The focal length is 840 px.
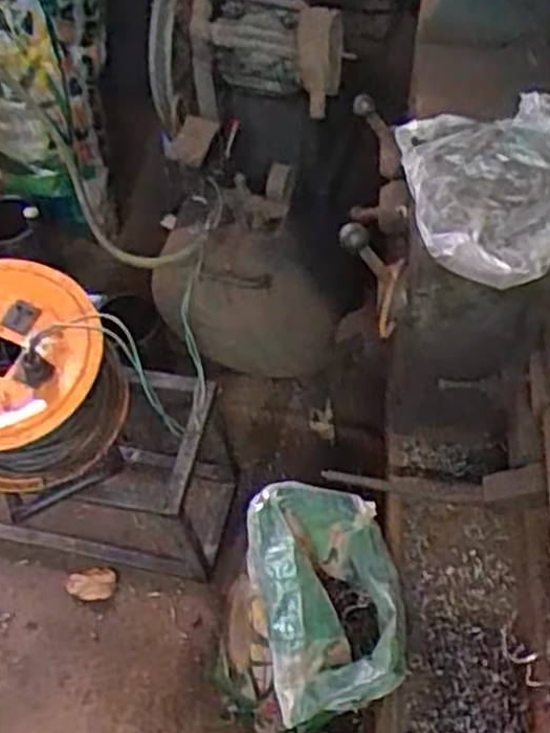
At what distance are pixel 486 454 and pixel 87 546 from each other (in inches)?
28.95

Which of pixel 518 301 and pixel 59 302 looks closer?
pixel 518 301

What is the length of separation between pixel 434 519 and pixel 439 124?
50.2 cm

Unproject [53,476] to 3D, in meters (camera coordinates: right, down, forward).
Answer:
(-0.308, 0.158, 1.192)

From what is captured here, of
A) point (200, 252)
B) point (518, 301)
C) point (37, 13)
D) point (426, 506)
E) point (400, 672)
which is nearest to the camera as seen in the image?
point (518, 301)

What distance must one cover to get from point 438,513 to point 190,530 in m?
0.366

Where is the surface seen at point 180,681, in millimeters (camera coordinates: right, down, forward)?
(-157, 523, 1356)

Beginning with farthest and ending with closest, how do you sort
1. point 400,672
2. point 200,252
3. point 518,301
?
point 200,252 → point 400,672 → point 518,301

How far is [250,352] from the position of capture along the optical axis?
1477 mm

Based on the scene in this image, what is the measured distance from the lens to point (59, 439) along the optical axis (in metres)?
1.161

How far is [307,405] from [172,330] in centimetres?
30.7

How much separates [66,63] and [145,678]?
1.086m

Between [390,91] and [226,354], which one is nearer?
[390,91]

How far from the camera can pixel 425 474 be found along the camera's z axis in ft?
3.676

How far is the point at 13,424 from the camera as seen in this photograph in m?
1.081

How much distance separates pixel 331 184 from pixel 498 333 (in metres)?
0.424

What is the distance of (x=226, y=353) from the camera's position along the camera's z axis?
1.492 meters

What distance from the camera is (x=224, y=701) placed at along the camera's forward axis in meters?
1.312

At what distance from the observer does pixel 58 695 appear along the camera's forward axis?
54.34 inches

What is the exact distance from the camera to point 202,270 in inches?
49.86

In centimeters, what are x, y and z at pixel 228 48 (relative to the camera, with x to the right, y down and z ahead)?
(-5.4, -39.1, 110.0)

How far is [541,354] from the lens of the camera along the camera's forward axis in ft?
2.991

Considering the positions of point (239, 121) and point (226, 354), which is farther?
point (226, 354)
